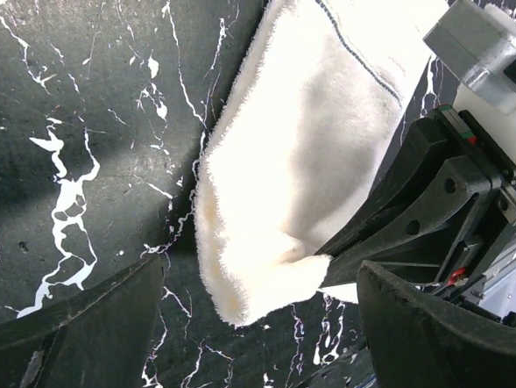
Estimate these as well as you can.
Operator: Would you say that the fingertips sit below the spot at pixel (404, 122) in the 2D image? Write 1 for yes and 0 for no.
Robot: 1.
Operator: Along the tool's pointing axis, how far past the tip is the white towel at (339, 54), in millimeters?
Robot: 153 millimeters.
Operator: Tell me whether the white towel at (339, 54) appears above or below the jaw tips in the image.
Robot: Above.
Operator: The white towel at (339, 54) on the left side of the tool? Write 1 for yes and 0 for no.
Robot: 0
